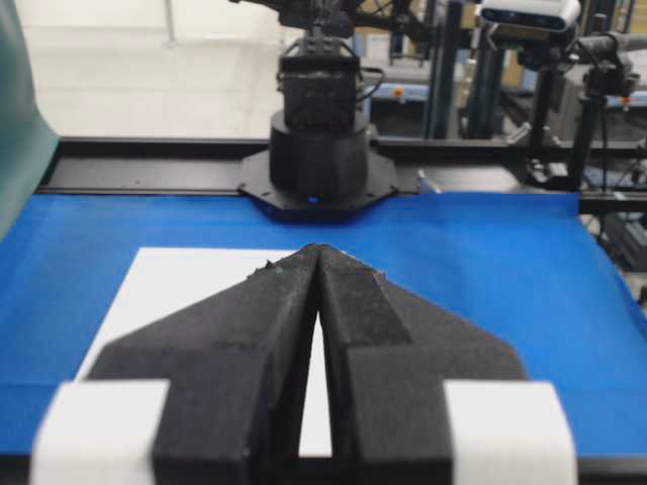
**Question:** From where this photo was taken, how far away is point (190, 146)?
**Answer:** Roughly 92.5 centimetres

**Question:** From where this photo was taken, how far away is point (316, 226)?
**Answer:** Roughly 74.6 centimetres

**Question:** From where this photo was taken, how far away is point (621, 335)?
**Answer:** Roughly 9.8 centimetres

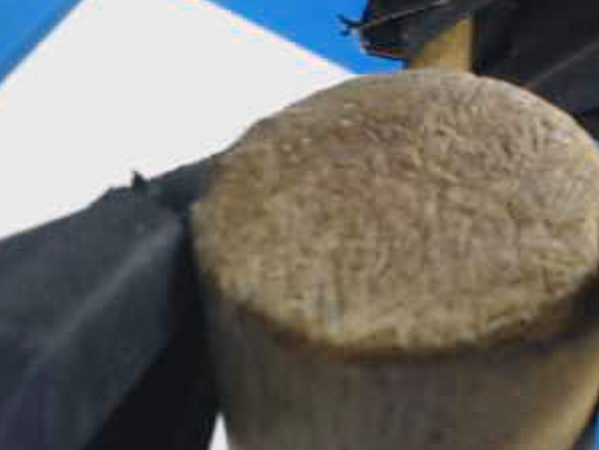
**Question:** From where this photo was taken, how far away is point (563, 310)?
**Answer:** Roughly 11.1 centimetres

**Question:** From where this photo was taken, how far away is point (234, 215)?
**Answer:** Roughly 12.2 centimetres

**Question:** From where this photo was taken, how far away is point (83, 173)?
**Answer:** Roughly 49.4 centimetres

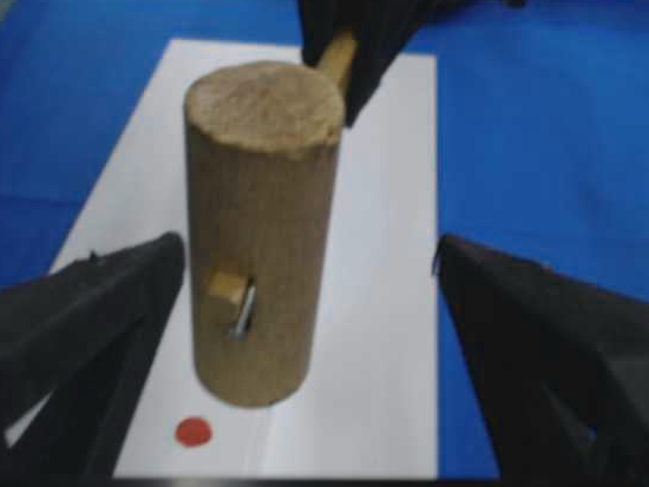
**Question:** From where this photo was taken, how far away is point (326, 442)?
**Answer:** Roughly 36.0 centimetres

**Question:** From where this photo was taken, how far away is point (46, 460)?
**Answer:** Roughly 12.4 centimetres

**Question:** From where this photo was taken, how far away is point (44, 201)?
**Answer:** Roughly 48.6 centimetres

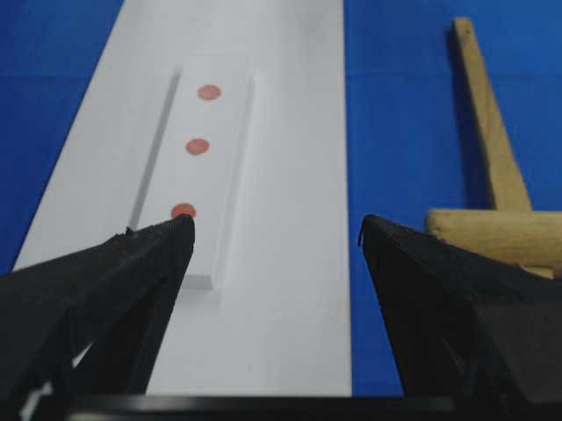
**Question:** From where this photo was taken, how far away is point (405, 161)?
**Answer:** Roughly 42.7 centimetres

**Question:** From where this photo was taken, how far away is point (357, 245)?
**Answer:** Roughly 37.7 centimetres

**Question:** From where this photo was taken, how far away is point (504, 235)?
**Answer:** Roughly 34.3 centimetres

